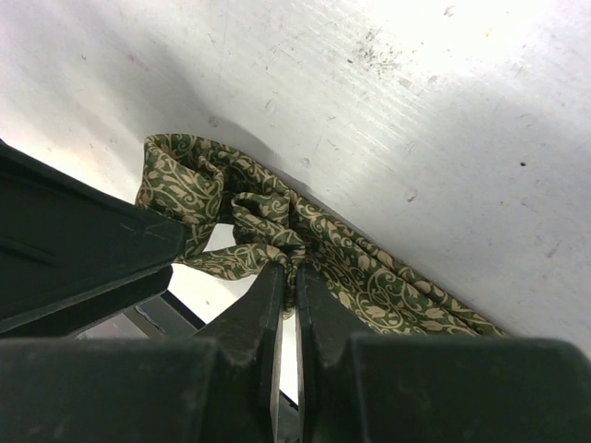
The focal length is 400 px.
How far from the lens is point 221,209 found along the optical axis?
0.15 metres

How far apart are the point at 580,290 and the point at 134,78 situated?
176mm

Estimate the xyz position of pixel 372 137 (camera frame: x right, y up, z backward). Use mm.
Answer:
(22, 24, -115)

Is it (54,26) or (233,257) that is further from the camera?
(54,26)

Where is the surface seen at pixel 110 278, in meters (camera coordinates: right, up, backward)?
(-0.053, -0.016, -0.115)

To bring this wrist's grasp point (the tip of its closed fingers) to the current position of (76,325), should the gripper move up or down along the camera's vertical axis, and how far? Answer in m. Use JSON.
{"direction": "down", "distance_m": 0.021}

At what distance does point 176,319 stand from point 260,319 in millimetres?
283

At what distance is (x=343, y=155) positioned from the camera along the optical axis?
126 mm

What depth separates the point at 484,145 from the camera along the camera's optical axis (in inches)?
3.81

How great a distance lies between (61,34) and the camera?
183 mm

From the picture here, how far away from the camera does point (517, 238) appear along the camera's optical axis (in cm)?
10.6

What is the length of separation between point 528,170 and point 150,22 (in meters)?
0.13

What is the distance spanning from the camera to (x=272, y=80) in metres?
0.12

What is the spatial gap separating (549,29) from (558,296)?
7.0cm

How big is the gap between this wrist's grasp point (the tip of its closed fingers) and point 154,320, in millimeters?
287

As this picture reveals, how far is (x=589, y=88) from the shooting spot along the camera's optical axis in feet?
0.25

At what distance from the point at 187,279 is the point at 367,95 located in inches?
7.94

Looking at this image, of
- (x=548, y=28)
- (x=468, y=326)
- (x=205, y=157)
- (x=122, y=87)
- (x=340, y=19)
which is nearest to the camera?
(x=548, y=28)

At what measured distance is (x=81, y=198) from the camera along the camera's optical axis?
120 mm

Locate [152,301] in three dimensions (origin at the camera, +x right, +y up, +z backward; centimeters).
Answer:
(-12.8, -7.2, -35.9)

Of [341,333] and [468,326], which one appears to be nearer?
[341,333]

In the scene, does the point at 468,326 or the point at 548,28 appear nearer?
the point at 548,28

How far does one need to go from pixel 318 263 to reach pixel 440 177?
0.06m

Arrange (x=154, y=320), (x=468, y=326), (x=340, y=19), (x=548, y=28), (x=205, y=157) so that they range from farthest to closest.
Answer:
(x=154, y=320), (x=205, y=157), (x=468, y=326), (x=340, y=19), (x=548, y=28)

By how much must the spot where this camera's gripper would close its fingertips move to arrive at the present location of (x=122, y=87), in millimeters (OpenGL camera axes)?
(-75, 78, -29)

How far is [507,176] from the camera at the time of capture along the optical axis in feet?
0.32

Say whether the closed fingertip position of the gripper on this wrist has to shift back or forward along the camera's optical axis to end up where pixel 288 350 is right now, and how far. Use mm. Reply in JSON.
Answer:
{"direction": "forward", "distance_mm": 88}
